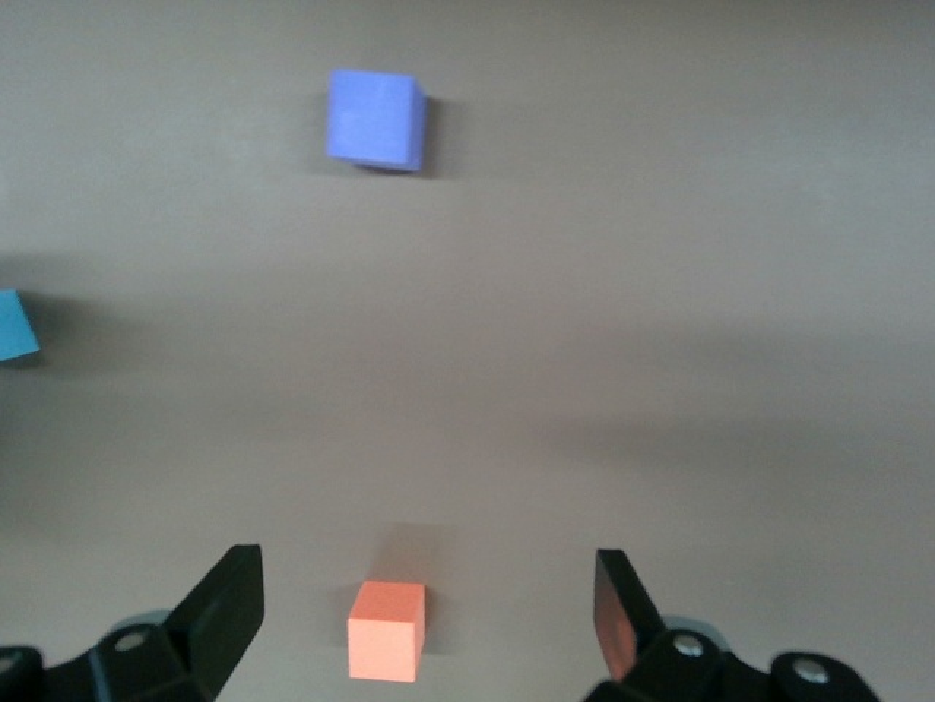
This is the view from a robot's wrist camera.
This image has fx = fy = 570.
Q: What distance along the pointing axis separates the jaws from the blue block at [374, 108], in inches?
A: Something like 10.5 in.
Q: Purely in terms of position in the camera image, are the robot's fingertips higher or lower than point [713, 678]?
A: In the camera image, the robot's fingertips appear higher than point [713, 678].
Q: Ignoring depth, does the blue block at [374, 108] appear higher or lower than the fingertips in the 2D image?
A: The blue block at [374, 108] is higher in the 2D image.
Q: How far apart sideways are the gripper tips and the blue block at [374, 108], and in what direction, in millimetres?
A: Should be 56 mm left.
